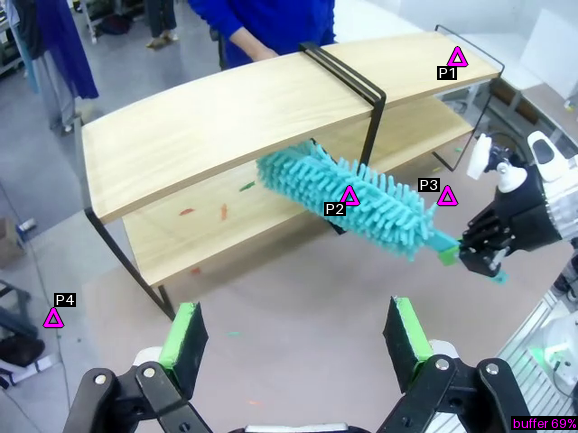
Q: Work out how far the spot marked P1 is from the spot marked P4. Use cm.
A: Roughly 197.5 centimetres
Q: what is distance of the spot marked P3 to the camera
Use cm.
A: Roughly 80.1 centimetres
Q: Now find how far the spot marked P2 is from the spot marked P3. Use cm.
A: Roughly 50.4 centimetres
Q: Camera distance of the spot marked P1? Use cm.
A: Roughly 58.1 centimetres
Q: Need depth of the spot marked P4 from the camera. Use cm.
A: Roughly 135.5 centimetres
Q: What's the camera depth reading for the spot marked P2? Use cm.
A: Roughly 43.2 centimetres
